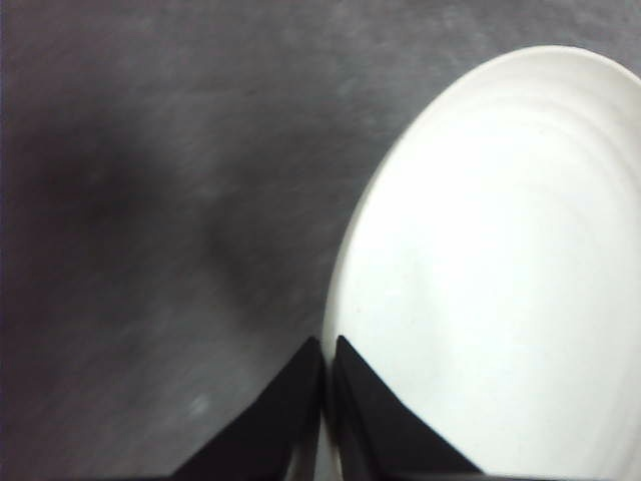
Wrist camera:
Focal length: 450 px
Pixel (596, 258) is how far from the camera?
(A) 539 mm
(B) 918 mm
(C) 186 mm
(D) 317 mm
(C)
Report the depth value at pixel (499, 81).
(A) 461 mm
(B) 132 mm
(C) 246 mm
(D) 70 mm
(B)
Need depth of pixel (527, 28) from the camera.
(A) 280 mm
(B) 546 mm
(B)
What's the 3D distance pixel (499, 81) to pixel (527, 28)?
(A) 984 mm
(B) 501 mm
(B)
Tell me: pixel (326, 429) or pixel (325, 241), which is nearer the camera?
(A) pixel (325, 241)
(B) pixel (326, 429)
(B)
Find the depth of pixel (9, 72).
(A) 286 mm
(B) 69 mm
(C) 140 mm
(A)
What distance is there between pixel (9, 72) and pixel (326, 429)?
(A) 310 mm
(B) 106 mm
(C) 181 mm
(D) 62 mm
(A)
